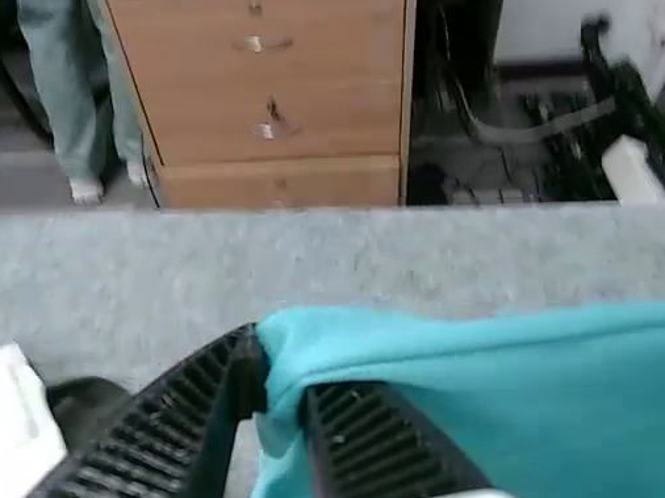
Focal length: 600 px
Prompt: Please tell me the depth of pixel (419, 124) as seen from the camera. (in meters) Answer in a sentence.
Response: The distance between the camera and pixel (419, 124) comes out to 1.646m.

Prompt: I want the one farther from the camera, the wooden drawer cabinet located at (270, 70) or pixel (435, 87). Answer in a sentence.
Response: In this photo, of the wooden drawer cabinet located at (270, 70) and pixel (435, 87), the more distant one is pixel (435, 87).

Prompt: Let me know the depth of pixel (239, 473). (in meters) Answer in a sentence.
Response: Pixel (239, 473) is at a depth of 0.286m.

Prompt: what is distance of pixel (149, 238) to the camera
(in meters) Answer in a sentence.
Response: The distance between the lens and pixel (149, 238) is 0.386m.

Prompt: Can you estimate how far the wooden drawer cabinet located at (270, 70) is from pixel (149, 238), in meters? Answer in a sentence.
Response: The segment joining pixel (149, 238) and the wooden drawer cabinet located at (270, 70) has a length of 0.788m.

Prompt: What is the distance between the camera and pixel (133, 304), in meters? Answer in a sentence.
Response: Pixel (133, 304) has a depth from the camera of 0.353m.

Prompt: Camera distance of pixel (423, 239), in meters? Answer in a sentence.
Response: From the viewpoint of this photo, pixel (423, 239) is 0.377m away.

